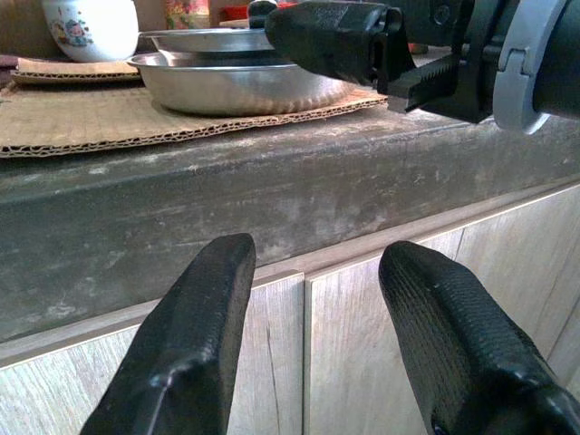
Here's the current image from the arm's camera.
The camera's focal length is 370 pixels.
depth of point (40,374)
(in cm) The depth is 19.8 centimeters.
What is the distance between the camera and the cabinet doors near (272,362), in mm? Roughly 279 millimeters.
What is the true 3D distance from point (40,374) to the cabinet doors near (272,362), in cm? I get 14.7 centimeters.
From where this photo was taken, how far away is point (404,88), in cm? I'd estimate 12.2 centimeters.
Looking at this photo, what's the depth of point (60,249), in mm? The camera is 173 millimeters from point (60,249).
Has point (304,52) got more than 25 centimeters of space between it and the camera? No.
